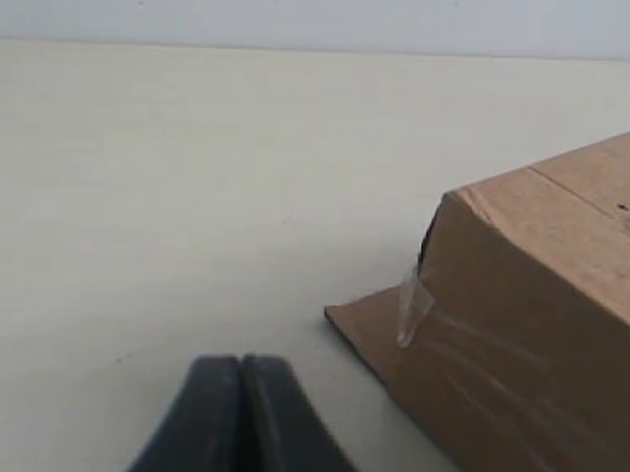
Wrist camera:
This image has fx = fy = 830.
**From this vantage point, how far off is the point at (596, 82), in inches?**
About 26.9 in

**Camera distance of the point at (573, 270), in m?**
About 0.286 m

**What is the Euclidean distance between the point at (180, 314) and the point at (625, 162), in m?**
About 0.207 m

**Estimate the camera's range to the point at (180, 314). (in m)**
About 0.401 m

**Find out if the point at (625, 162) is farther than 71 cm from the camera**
No

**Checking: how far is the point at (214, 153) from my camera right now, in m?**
About 0.528 m

